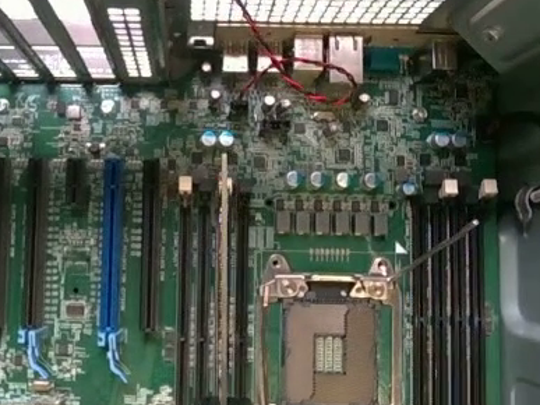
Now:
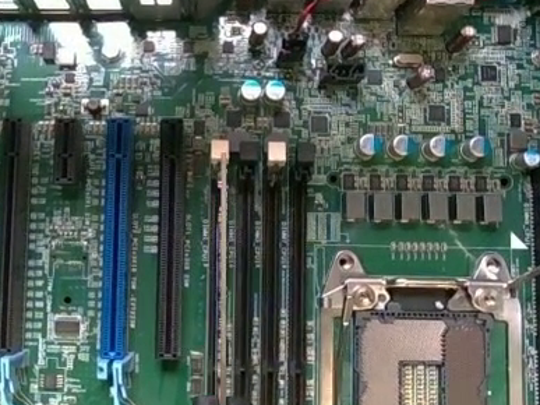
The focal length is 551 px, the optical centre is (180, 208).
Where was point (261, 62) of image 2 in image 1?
[217, 116]
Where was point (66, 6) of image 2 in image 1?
[73, 74]
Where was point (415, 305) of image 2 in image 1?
[325, 293]
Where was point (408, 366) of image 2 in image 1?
[320, 337]
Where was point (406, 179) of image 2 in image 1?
[321, 203]
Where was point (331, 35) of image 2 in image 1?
[266, 99]
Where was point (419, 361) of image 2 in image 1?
[328, 333]
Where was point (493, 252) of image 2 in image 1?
[382, 255]
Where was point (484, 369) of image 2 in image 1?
[374, 339]
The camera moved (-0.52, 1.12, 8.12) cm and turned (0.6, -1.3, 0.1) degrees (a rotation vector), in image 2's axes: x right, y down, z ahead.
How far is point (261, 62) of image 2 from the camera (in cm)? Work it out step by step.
Same point in image 1: (217, 116)
Lens distortion: small
Without the rotation = (217, 116) rotated by (-0.6, 1.3, -0.1) degrees = (229, 122)
Disparity in y = 122 - 62 = 60 px
Pixels from centre = 122 - 208 = -86 px
Depth = (focal length * move down - pixels from centre * move ahead) / disparity = (551 * 1.12 - (-86) * 8.12) / 60 = (617.12 - (-698.32)) / 60 = 1315.44 / 60 = 21.9 cm
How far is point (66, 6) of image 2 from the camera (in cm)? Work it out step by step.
Same point in image 1: (73, 74)
Lens distortion: small
Without the rotation = (73, 74) rotated by (-0.6, 1.3, -0.1) degrees = (86, 81)
Disparity in y = 81 - 6 = 75 px
Pixels from centre = 81 - 208 = -127 px
Depth = (focal length * move down - pixels from centre * move ahead) / disparity = (551 * 1.12 - (-127) * 8.12) / 75 = (617.12 - (-1031.24)) / 75 = 1648.36 / 75 = 22.0 cm
